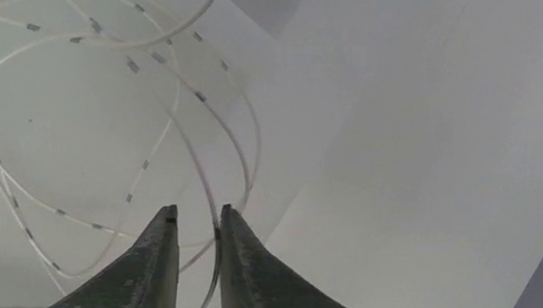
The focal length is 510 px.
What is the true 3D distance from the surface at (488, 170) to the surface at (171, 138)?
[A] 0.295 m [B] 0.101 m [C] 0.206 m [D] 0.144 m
[C]

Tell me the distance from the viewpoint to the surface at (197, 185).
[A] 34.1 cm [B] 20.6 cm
[B]

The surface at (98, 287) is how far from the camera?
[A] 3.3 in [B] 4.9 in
[A]

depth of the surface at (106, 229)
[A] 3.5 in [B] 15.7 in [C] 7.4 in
[C]

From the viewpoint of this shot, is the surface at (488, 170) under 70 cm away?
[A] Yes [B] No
[A]

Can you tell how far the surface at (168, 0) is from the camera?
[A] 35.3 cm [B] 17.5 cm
[B]

